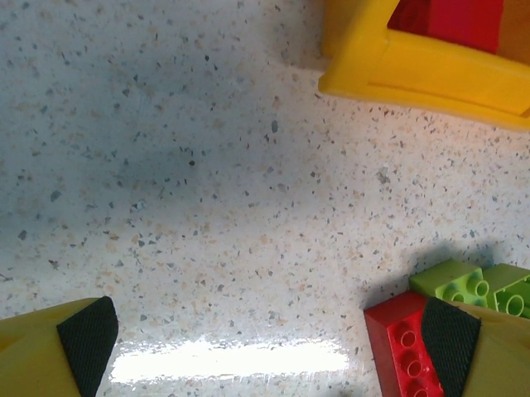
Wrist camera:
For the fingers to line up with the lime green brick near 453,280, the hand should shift 9.3 centimeters to the right.
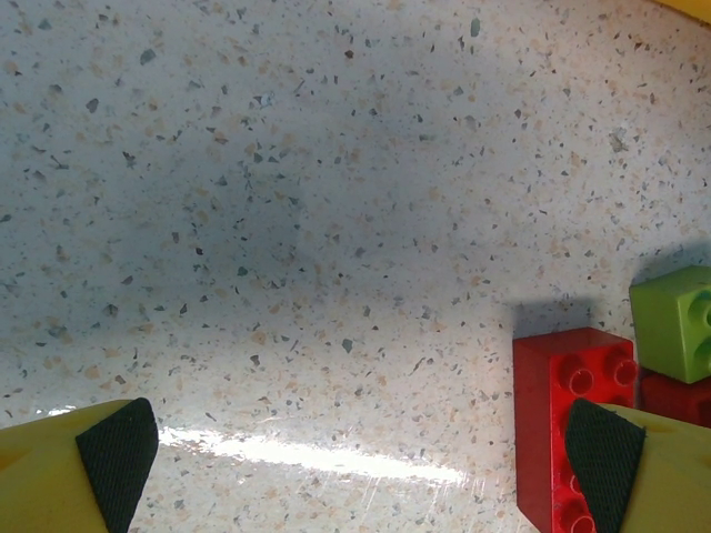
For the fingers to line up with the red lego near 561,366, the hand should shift 6.1 centimeters to the right.
